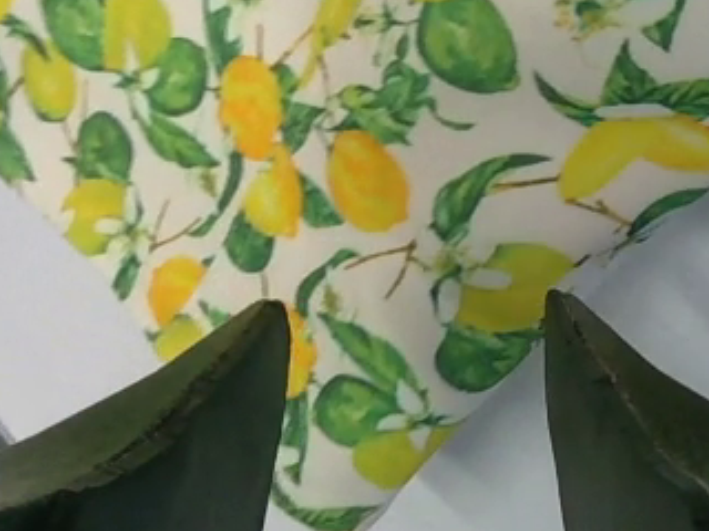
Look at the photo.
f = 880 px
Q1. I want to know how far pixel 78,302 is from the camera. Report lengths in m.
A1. ~0.31 m

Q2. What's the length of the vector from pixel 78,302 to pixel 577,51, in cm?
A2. ~21 cm

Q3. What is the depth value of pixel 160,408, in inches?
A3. ~4 in

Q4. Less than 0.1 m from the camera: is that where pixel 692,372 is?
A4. No

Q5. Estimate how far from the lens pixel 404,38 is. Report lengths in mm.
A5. ~166 mm

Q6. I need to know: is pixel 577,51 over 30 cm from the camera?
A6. No

